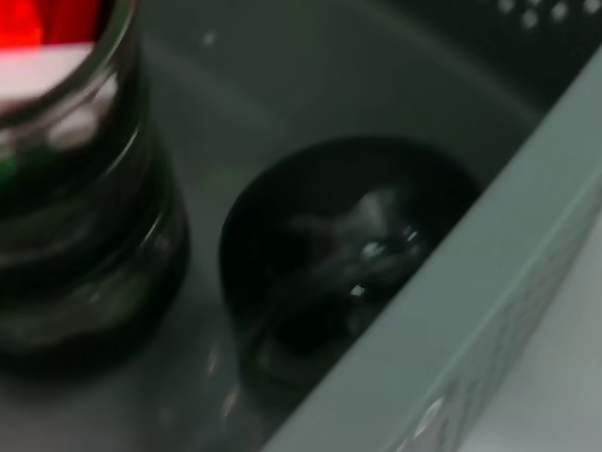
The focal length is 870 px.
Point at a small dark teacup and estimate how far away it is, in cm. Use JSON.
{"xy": [344, 250], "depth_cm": 20.0}
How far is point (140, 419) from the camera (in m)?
0.248
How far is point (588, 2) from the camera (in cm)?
27.4
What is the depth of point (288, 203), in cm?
20.8
